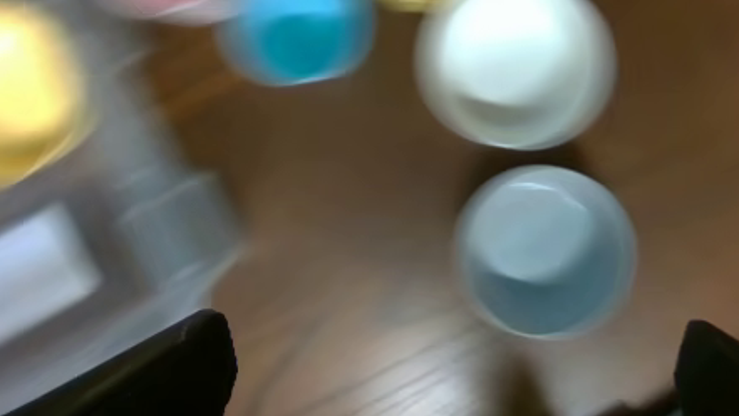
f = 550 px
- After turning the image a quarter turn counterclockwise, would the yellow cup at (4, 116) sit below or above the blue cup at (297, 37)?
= below
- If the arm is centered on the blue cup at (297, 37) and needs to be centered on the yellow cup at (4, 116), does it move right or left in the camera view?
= left
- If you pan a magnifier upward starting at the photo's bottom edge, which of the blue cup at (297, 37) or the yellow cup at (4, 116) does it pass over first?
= the yellow cup
